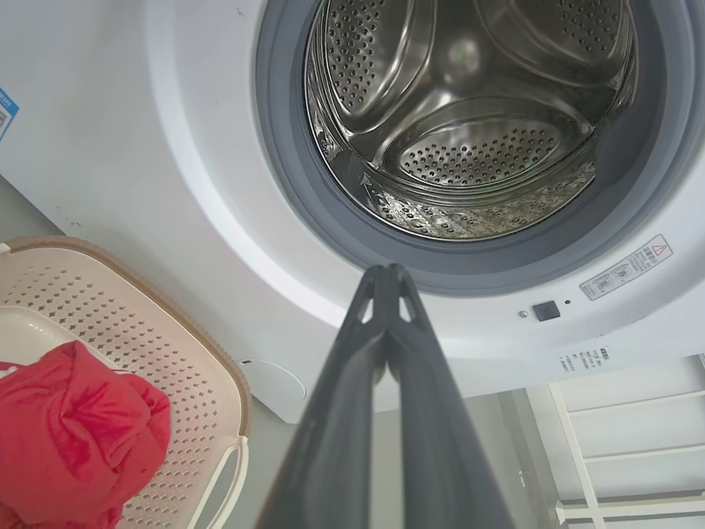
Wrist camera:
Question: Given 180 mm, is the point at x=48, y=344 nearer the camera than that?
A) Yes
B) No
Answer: B)

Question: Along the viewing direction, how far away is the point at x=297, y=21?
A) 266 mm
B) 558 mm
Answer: A)

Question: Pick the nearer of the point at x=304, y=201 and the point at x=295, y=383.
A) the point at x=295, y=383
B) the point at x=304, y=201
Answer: B)

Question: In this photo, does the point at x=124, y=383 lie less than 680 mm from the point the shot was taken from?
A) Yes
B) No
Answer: A)

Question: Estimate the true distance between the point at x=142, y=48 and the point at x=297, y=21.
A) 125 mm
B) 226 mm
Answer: A)

